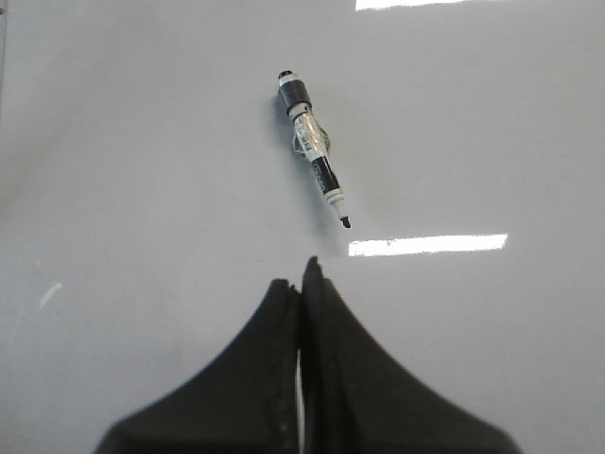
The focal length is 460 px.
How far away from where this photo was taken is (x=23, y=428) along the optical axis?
0.35m

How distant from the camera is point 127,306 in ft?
1.21

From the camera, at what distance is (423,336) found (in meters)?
0.36

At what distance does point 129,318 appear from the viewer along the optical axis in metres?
0.36

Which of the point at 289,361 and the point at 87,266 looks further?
the point at 87,266

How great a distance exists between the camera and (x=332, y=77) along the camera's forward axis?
399 millimetres

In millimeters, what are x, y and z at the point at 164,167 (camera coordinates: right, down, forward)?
(-115, -32, 388)

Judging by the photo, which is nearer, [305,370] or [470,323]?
[305,370]

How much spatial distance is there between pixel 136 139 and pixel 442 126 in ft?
0.84

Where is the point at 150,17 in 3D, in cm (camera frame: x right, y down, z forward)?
(-13.5, -16.7, 41.4)

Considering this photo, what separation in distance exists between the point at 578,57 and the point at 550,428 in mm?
297

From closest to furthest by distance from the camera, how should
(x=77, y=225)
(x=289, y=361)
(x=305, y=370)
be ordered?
(x=289, y=361) → (x=305, y=370) → (x=77, y=225)

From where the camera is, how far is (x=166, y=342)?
0.36m

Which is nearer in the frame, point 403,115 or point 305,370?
point 305,370

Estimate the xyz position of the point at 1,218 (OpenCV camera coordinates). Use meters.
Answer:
(-0.247, 0.010, 0.383)

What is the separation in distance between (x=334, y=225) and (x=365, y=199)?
0.03 meters

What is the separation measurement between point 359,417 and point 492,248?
0.34 meters

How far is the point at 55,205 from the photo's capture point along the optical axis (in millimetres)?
384

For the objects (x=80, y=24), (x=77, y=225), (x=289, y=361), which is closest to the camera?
(x=289, y=361)

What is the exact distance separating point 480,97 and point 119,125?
12.02 inches

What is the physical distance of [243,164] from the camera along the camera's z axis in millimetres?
387

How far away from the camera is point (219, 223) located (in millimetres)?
378

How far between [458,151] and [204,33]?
241 millimetres
